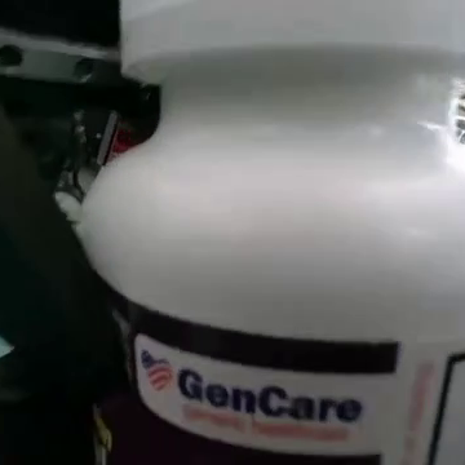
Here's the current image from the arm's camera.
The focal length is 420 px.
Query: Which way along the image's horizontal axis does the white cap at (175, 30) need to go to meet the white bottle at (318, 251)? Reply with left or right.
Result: Right
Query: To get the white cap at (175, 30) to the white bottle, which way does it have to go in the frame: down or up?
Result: Down
